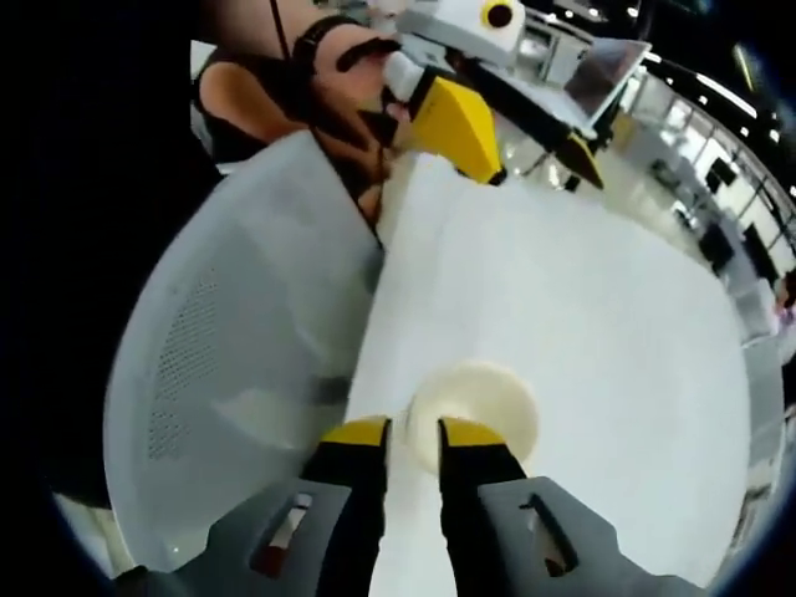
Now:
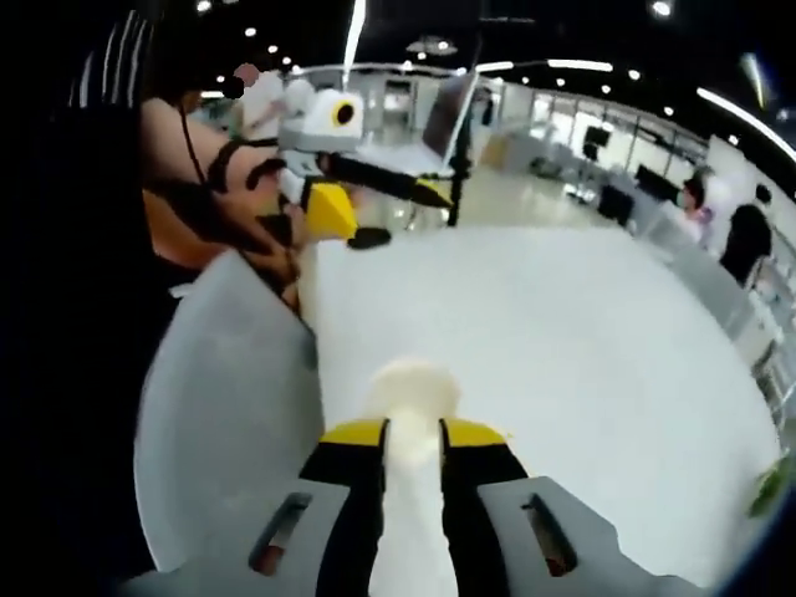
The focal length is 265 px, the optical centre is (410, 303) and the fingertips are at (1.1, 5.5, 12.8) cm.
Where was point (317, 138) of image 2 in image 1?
[454, 30]
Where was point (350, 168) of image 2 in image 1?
[488, 83]
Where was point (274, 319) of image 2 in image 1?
[341, 219]
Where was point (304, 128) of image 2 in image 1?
[437, 13]
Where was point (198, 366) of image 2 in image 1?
[230, 250]
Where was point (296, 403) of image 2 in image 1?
[341, 319]
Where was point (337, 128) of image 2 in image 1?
[485, 29]
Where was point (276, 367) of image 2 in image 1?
[329, 274]
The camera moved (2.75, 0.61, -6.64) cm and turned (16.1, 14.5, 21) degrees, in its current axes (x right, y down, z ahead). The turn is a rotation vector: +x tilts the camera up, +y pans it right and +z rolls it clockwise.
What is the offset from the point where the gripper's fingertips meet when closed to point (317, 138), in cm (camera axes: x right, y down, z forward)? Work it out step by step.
Same point in image 1: (454, 30)
Lens distortion: too large to triangulate
Depth: about 19.8 cm
Right of the camera: about -8.6 cm
Down from the camera: about -15.2 cm
Offset = (right, down, depth) - fingertips = (-8.6, -15.2, 19.8) - (1.1, 5.5, 12.8) = (-9.7, -20.7, 7.0) cm
Between the fingers? no
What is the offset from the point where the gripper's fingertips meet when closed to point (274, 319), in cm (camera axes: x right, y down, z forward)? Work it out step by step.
Same point in image 1: (341, 219)
Lens distortion: too large to triangulate
Depth: about 31.1 cm
Right of the camera: about -17.8 cm
Down from the camera: about 2.0 cm
Offset = (right, down, depth) - fingertips = (-17.8, 2.0, 31.1) - (1.1, 5.5, 12.8) = (-18.9, -3.5, 18.3) cm
Between the fingers? no
